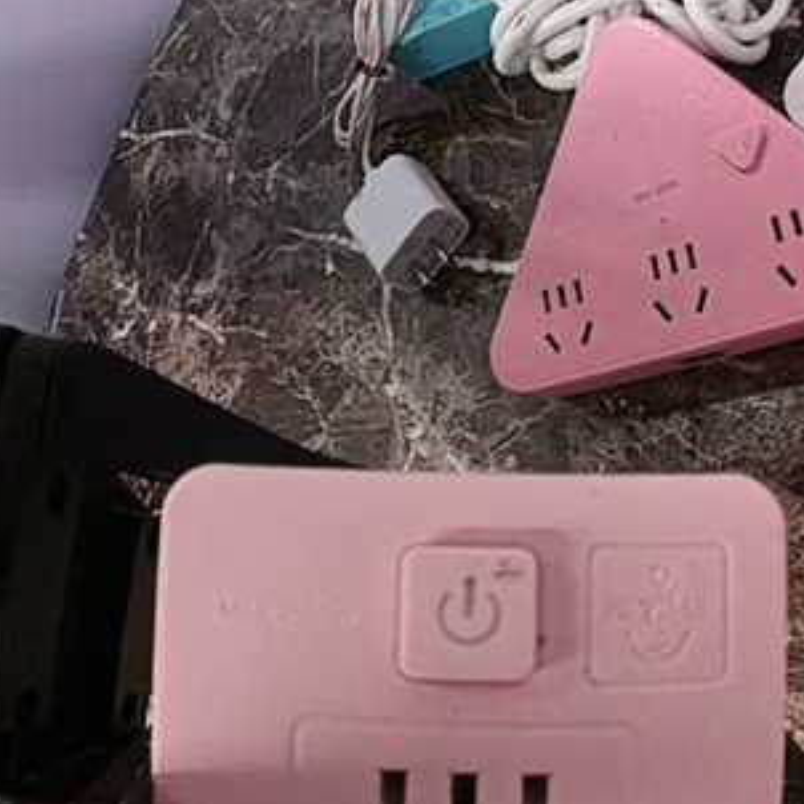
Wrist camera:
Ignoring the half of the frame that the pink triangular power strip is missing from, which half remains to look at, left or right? right
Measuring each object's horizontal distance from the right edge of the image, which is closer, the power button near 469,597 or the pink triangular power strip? the pink triangular power strip
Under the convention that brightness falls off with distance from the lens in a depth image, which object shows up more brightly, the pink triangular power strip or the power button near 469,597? the power button
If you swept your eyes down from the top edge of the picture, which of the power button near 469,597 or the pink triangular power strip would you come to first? the pink triangular power strip
